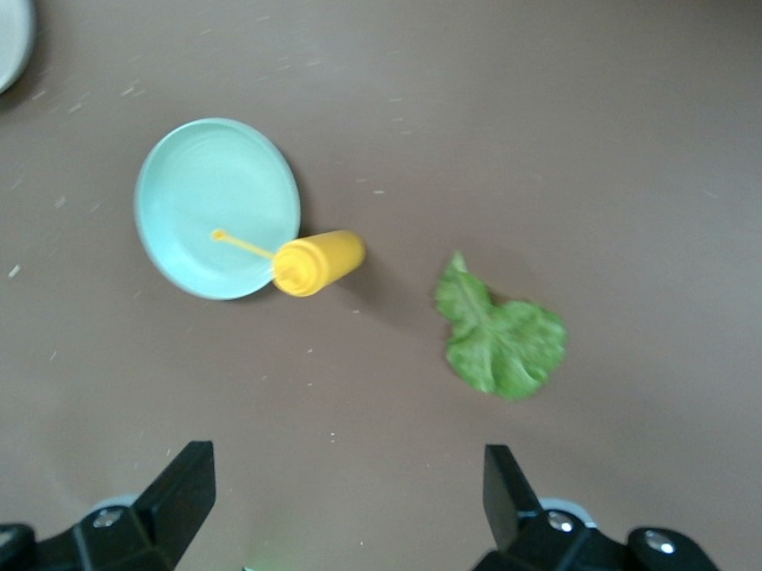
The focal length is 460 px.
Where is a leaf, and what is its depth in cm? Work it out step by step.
Location: (504, 347)
Edges: (437, 300), (549, 372)
Size in pixels = sqrt((549 - 437)**2 + (372 - 300)**2) = 133 px
Physical size ~ 14.2 cm
Depth = focal length * physical size / size in pixels = 460 * 14.2 / 133 = 49.1 cm
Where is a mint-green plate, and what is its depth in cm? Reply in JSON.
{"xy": [216, 175], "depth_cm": 52.6}
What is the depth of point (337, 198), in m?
0.508
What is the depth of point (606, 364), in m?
0.481
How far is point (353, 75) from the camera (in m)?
0.481
